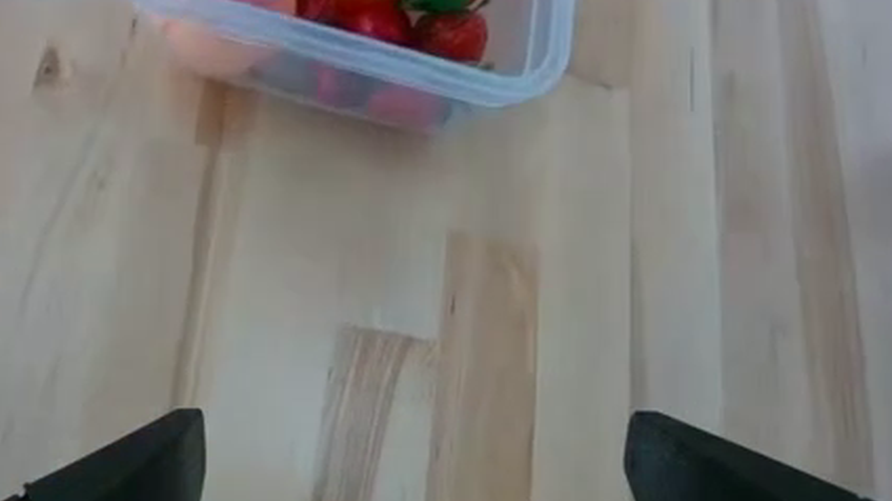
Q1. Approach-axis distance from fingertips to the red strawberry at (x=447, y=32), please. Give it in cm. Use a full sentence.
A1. Along the gripper's pointing direction, the red strawberry at (x=447, y=32) lies ahead of the fingertips by 20.9 cm.

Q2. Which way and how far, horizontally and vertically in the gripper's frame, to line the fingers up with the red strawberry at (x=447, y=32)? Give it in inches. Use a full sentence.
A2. It's 1.0 in right and 2.8 in up in the gripper's frame.

